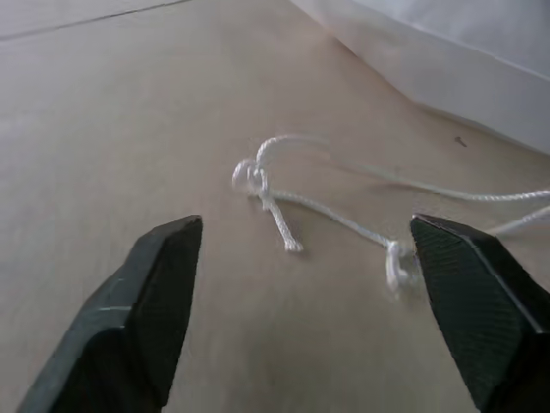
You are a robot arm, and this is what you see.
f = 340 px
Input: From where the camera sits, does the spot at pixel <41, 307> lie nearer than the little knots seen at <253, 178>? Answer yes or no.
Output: yes
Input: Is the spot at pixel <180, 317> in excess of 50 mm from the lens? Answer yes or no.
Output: yes
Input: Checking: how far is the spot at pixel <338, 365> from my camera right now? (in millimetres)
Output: 97 mm
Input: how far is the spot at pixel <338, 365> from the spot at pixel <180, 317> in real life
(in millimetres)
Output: 50 mm
